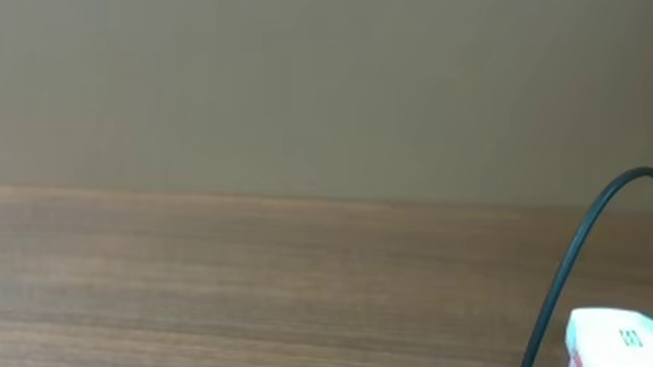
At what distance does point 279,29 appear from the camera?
1.942 feet

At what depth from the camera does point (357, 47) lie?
59.2cm

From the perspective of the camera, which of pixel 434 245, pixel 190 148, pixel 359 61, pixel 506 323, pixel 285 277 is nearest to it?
pixel 506 323

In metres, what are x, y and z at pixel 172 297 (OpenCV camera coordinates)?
(-0.113, 0.084, 0.477)

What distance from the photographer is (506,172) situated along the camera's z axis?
2.046ft

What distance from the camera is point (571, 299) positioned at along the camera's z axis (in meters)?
0.485

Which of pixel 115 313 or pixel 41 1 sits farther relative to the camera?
pixel 41 1

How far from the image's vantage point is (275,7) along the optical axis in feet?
1.917

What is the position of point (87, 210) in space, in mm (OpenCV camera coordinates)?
(-226, 26, 616)

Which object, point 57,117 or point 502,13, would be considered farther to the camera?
point 57,117

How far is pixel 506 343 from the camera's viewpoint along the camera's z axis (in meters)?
0.430

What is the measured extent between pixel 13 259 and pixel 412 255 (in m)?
0.329

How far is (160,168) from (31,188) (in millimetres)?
139

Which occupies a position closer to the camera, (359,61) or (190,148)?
(359,61)

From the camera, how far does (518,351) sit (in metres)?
0.420

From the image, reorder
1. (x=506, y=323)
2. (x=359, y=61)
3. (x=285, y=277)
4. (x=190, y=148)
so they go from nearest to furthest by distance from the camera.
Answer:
(x=506, y=323)
(x=285, y=277)
(x=359, y=61)
(x=190, y=148)

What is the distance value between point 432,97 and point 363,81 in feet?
0.210

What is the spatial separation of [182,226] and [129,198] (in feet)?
0.294

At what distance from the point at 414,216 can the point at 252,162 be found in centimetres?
16.5

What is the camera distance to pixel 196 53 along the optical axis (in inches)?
23.89

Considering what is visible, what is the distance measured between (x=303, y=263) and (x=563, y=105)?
0.907 ft

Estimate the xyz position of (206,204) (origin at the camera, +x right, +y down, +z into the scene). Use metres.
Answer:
(-0.116, 0.021, 0.632)

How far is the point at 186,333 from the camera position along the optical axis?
43.6cm
